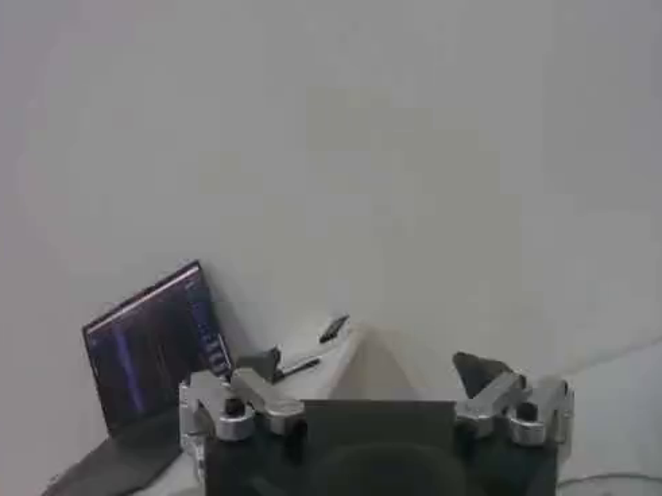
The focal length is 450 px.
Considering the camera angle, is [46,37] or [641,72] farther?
[46,37]

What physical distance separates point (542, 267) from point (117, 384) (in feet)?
2.806

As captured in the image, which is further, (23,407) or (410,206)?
(23,407)

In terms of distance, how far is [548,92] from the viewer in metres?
0.623

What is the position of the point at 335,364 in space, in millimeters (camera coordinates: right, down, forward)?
(7, 175, 665)

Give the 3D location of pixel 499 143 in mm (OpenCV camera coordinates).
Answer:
(255, -157, 661)

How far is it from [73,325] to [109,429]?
9.79 inches

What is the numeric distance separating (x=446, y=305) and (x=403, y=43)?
1.385 ft

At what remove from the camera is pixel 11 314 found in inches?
42.25

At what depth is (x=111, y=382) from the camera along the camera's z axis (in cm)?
94.9

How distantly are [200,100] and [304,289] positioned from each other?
0.385 meters

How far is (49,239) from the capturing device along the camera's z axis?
3.232 feet

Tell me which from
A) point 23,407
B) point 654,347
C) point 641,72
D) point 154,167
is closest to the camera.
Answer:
point 641,72

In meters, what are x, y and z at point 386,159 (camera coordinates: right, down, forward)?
(0.091, -0.143, 0.723)

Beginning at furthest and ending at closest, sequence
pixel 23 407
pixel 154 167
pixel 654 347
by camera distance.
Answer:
pixel 23 407
pixel 154 167
pixel 654 347

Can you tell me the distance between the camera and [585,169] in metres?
0.631

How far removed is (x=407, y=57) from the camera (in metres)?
0.675

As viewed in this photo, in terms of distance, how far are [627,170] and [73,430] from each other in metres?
1.283

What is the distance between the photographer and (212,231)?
0.858 metres

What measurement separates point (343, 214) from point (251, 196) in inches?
6.89

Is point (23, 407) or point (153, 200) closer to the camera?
point (153, 200)

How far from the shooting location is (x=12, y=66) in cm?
91.1

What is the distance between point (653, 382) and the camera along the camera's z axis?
578 mm
